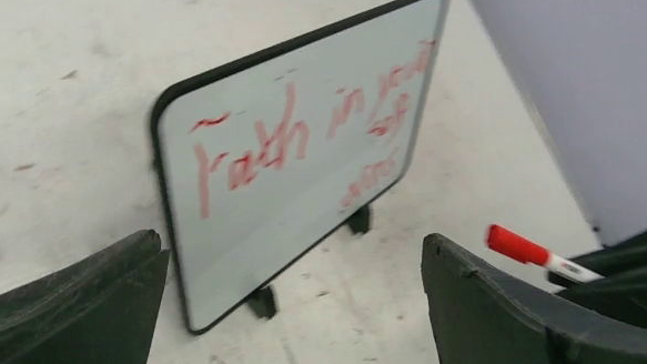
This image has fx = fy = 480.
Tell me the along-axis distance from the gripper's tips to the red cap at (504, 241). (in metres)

Roughly 0.068 metres.

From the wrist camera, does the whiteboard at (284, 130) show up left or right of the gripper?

Left.

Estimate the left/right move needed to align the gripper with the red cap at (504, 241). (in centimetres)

11.6 centimetres to the right.

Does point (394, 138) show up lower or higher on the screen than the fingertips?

Higher.

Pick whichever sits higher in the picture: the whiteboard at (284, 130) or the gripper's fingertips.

The whiteboard at (284, 130).

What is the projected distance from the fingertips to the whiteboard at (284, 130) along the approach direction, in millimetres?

Roughly 157 millimetres.

